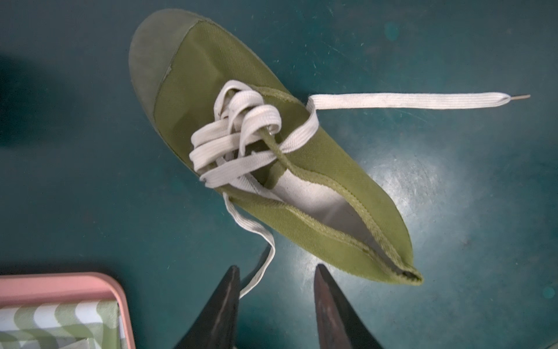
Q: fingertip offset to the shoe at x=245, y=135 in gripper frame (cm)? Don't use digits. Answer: Two centimetres left; five centimetres up; four centimetres forward
